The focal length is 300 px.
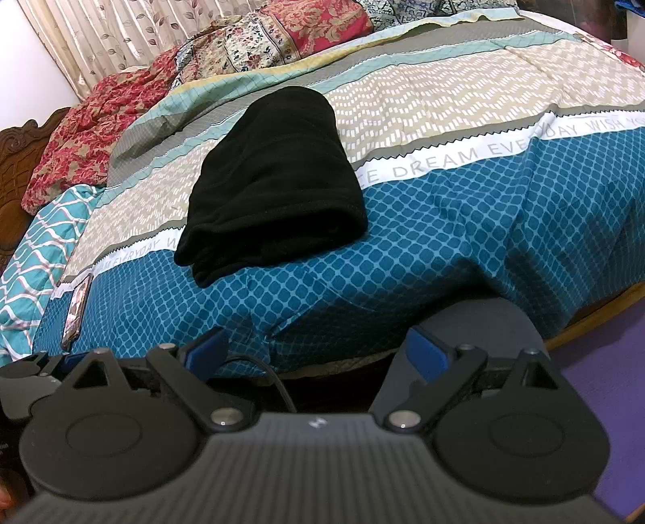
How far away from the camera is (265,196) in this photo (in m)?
0.26

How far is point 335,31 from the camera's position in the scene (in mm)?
642

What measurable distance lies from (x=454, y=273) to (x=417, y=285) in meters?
0.03

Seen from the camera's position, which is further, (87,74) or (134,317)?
(87,74)

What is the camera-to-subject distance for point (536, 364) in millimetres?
66

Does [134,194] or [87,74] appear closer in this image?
[134,194]

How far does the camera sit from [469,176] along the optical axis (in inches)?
9.82

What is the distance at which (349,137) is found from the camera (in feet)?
1.24

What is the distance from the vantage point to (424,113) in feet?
1.09

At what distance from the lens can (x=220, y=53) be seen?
70.3 centimetres

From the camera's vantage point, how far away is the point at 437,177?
0.870ft

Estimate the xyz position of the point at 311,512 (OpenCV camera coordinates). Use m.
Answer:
(0.000, 0.036, 0.032)

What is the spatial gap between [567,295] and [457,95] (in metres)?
0.29

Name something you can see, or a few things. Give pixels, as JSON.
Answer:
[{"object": "purple floor", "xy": [605, 403]}]

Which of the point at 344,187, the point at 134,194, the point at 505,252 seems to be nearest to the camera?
the point at 505,252

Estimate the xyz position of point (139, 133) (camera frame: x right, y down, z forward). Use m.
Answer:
(-0.563, -0.405, 0.793)

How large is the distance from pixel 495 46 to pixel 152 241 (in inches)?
28.81

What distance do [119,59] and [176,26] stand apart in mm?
366
